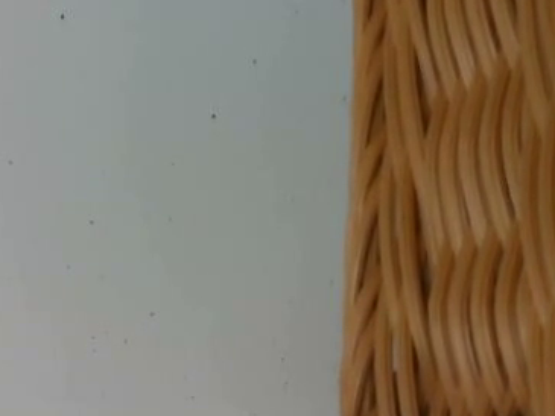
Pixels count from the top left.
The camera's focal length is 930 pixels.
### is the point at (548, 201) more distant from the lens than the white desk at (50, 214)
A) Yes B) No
B) No

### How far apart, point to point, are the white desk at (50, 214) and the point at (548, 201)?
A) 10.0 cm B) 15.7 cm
B) 15.7 cm

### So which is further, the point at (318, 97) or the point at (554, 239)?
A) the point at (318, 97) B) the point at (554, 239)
A) the point at (318, 97)

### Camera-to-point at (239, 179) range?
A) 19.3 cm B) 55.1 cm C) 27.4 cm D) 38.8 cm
C) 27.4 cm

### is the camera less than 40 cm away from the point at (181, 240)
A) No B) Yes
B) Yes

